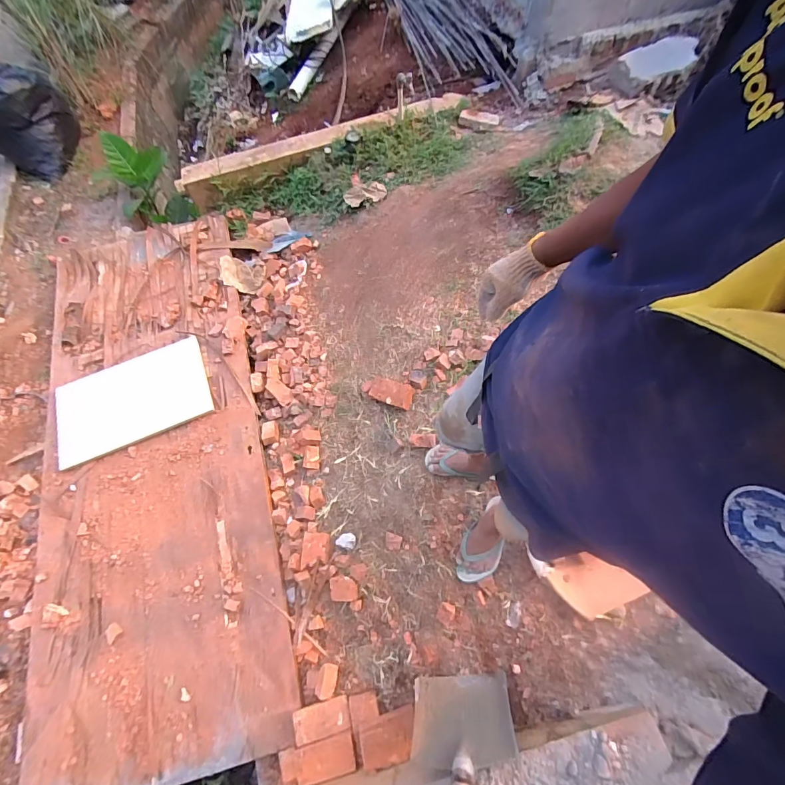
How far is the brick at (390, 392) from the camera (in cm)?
144.9
